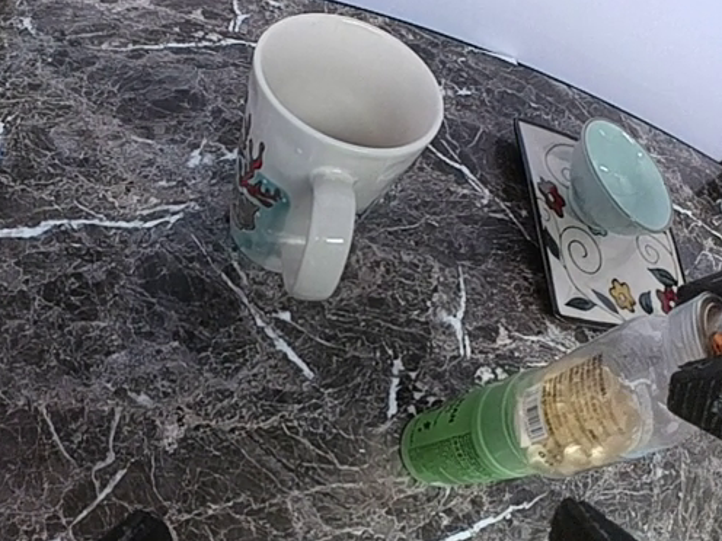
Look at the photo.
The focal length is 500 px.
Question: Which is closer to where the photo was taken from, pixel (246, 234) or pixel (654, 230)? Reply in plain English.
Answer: Weighing pixel (246, 234) against pixel (654, 230) for camera distance, the nearer is pixel (246, 234).

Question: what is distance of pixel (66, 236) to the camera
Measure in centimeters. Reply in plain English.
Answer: Along the camera's viewing axis, pixel (66, 236) is 27.1 centimeters out.

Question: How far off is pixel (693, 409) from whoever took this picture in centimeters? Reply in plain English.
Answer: The estimated depth of pixel (693, 409) from the camera is 12.3 centimeters.

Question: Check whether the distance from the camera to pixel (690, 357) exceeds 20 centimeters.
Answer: no

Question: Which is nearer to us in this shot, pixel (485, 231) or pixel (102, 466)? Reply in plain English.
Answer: Comparing how far pixel (485, 231) and pixel (102, 466) are from the camera, the nearer is pixel (102, 466).

